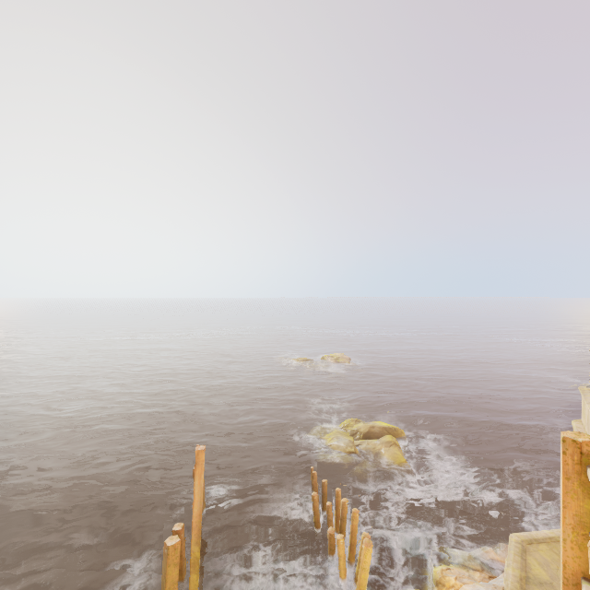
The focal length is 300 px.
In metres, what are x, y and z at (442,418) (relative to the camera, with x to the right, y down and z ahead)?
(13.46, 11.28, 26.83)

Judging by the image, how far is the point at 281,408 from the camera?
29219 millimetres

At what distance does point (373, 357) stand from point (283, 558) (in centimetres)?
4342

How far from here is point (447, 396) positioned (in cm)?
3266

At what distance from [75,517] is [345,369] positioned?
33443mm

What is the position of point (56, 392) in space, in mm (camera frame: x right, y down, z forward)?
(-27617, 11271, 34188)

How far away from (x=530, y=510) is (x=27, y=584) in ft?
75.8

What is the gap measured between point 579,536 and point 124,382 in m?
43.1

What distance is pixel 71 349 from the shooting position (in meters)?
60.7

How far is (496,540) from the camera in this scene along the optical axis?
43.7 ft

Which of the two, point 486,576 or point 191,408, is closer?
point 486,576

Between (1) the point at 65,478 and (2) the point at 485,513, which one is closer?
(2) the point at 485,513

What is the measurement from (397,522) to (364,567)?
646cm

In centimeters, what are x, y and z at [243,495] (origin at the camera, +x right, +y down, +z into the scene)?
(-288, 1128, 1659)

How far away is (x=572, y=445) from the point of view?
227 inches

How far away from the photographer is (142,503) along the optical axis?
1593cm

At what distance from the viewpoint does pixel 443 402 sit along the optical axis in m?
31.0

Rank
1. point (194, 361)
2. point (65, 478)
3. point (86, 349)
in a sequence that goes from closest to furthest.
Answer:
1. point (65, 478)
2. point (194, 361)
3. point (86, 349)

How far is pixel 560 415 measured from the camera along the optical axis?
1089 inches

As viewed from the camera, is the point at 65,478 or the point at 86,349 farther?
the point at 86,349

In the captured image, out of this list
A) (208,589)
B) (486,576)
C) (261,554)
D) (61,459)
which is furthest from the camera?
(61,459)

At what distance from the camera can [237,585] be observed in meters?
11.4

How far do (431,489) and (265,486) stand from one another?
972cm
